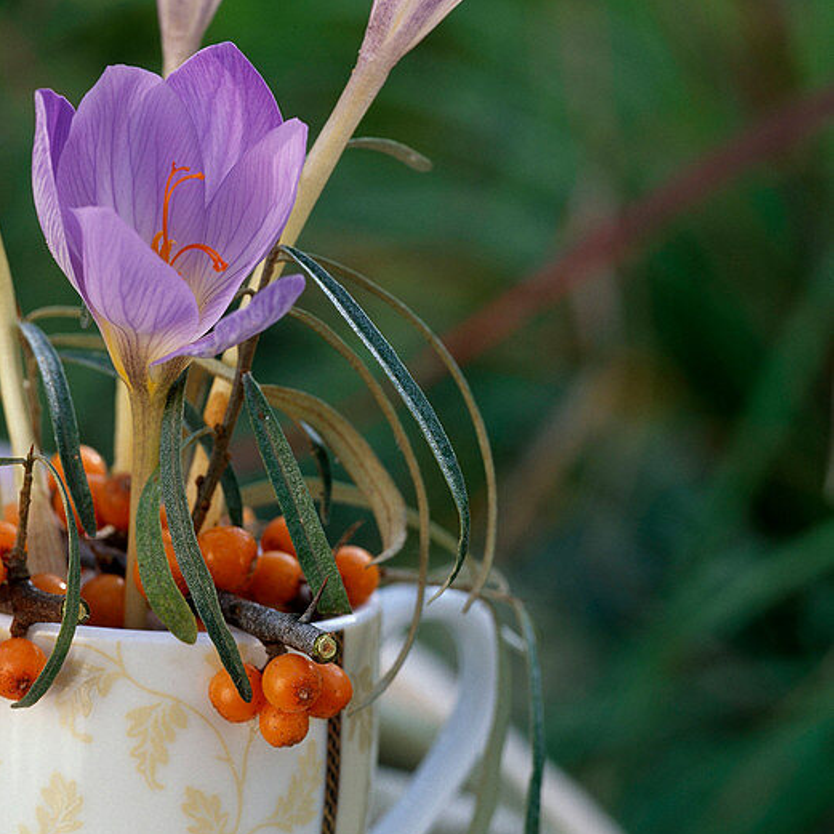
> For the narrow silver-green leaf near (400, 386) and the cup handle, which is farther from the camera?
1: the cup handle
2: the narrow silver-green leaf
1
